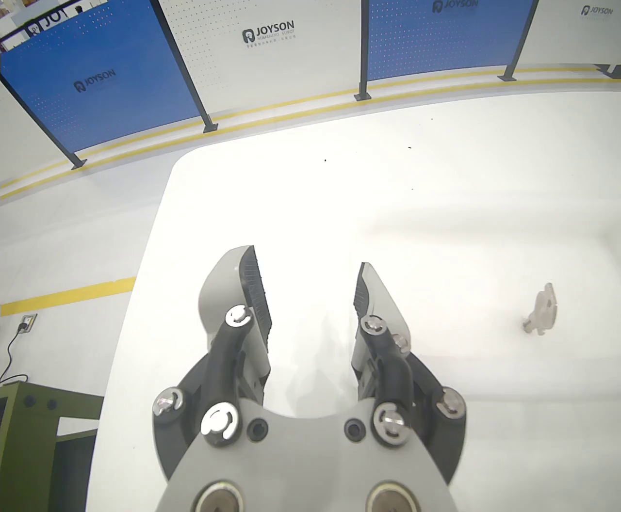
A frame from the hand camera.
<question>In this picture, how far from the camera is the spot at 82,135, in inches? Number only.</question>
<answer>82.5</answer>
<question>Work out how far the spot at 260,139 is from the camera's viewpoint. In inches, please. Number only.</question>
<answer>14.4</answer>
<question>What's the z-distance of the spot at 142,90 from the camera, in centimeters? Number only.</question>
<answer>191.8</answer>
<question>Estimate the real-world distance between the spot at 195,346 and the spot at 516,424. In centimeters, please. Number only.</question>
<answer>23.0</answer>
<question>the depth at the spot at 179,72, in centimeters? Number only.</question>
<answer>186.0</answer>
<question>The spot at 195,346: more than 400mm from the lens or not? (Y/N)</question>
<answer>N.</answer>
